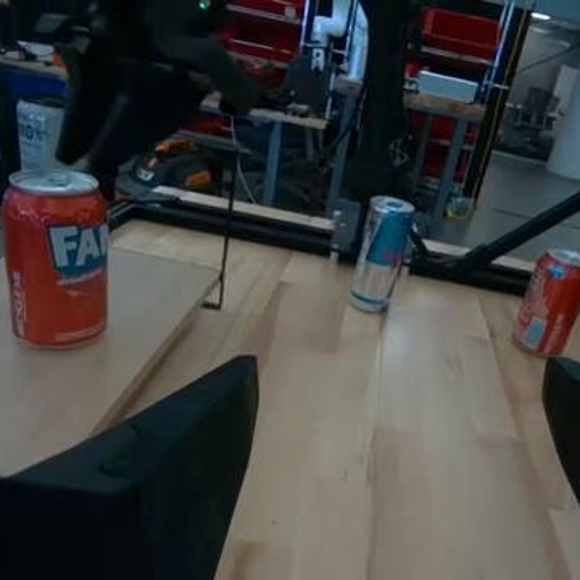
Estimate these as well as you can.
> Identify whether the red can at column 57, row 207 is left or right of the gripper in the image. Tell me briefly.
In this image, the red can at column 57, row 207 sits on the gripper's left.
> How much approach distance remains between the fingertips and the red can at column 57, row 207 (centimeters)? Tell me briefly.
The approach-axis offset between the TCP and the red can at column 57, row 207 is 24.6cm.
